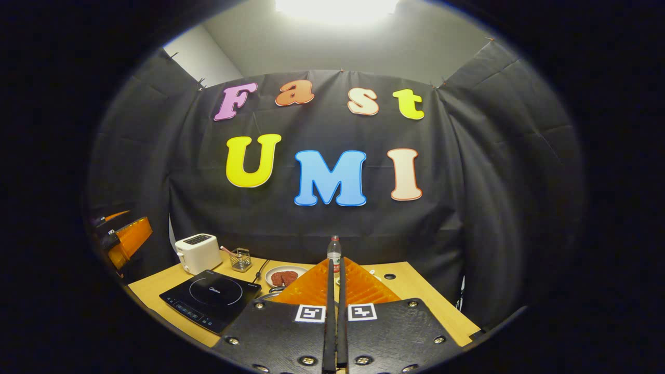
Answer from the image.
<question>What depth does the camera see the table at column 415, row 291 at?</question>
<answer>18.9 inches</answer>
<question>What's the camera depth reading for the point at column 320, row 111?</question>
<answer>32.5 inches</answer>
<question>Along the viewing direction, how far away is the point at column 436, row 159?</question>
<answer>30.6 inches</answer>
